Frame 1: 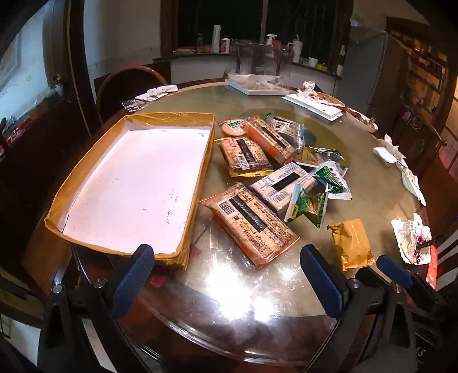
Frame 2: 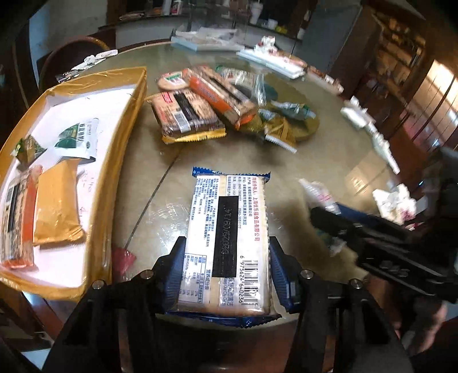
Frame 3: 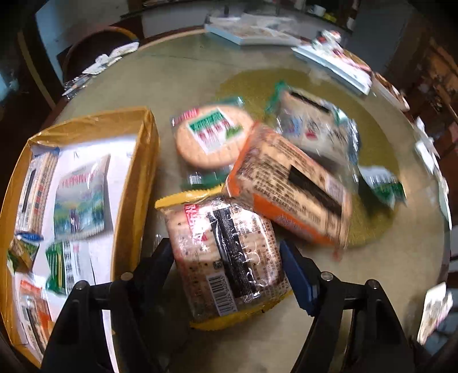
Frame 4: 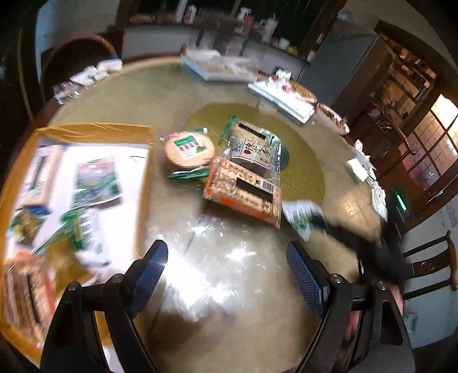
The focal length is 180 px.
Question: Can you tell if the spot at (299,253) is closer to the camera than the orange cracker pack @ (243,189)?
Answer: yes

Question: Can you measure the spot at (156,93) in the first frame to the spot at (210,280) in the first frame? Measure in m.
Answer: 0.580 meters

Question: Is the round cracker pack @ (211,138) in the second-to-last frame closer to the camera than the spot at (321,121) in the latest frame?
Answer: yes

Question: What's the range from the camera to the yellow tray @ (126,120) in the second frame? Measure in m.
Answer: 0.150 meters

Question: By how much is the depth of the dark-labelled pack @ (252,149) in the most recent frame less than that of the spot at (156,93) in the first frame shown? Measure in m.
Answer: 0.242 meters

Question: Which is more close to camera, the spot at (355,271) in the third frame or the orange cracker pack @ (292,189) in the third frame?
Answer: the orange cracker pack @ (292,189) in the third frame

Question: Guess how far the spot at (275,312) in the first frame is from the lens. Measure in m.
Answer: 0.173 meters

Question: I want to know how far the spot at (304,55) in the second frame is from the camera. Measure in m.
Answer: 1.261 meters

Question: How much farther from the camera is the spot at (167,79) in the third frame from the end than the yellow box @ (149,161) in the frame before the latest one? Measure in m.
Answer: 0.104 meters

